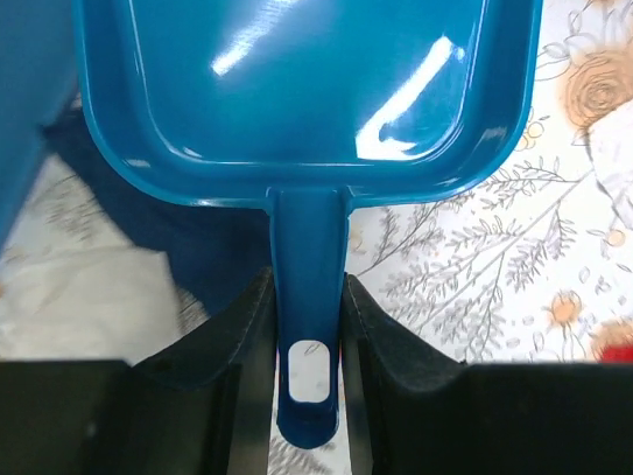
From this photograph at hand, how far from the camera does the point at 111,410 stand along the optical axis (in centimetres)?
3.2

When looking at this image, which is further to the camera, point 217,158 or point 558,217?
point 558,217

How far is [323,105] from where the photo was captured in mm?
133

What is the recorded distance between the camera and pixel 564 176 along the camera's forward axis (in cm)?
24.3

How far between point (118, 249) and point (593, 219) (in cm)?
26.2

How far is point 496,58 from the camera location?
0.417ft

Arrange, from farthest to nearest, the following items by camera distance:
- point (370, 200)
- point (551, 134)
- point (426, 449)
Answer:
point (551, 134) → point (370, 200) → point (426, 449)

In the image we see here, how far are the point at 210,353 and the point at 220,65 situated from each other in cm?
8.7

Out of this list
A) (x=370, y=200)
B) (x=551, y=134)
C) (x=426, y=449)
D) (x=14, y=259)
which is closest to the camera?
(x=426, y=449)

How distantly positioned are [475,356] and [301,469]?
12.9cm

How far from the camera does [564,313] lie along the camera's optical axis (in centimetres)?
26.0

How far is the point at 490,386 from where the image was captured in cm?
3.3

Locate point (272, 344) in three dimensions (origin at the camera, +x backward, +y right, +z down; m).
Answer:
(-0.086, -0.008, 0.020)

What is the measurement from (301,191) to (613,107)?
7.99 inches

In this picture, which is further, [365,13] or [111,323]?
[111,323]

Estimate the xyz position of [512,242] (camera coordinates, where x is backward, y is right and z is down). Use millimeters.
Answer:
(-251, 108, 2)

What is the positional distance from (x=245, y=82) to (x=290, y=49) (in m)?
0.02

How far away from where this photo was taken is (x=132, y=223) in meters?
0.25

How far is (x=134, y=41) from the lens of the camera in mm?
128

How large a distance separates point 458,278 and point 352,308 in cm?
16.5

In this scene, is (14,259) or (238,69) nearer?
(238,69)

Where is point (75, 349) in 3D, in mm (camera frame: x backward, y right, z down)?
(-267, -142, 66)

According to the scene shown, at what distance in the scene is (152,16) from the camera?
5.01 inches
